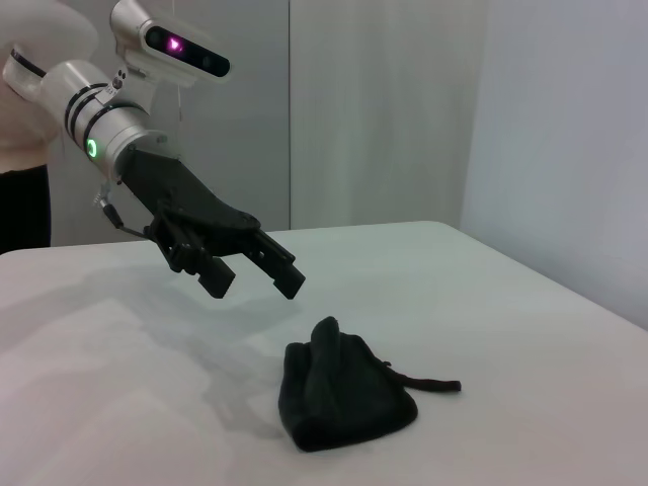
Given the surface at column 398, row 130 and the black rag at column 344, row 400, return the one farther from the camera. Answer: The surface at column 398, row 130 lies farther out.
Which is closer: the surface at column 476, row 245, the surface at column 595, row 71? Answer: The nearer one is the surface at column 595, row 71.
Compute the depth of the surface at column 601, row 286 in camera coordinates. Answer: The depth is 67.9 cm.
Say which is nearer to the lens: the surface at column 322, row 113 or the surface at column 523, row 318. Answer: Pretty sure it's the surface at column 523, row 318.
